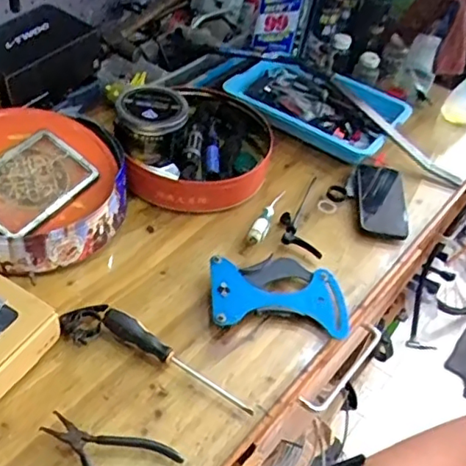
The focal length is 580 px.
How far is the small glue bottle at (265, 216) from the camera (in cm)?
94.1
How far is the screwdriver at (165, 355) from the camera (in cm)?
73.4
